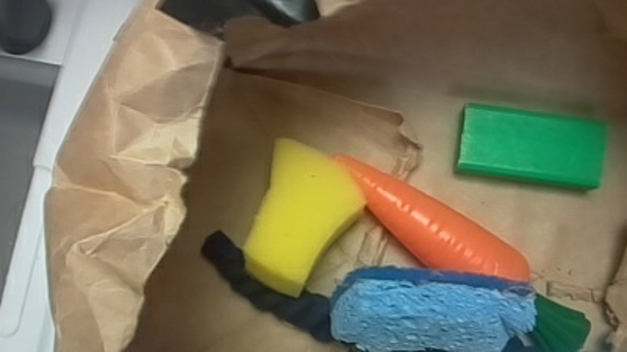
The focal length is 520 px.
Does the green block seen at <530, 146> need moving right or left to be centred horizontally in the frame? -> Left
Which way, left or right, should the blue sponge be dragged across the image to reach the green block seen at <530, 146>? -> Right
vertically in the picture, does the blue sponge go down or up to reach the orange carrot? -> Up
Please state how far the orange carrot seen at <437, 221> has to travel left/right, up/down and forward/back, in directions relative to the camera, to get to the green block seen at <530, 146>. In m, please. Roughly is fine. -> Right 0.04m, up 0.03m and forward 0.01m
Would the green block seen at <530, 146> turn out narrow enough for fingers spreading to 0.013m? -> No
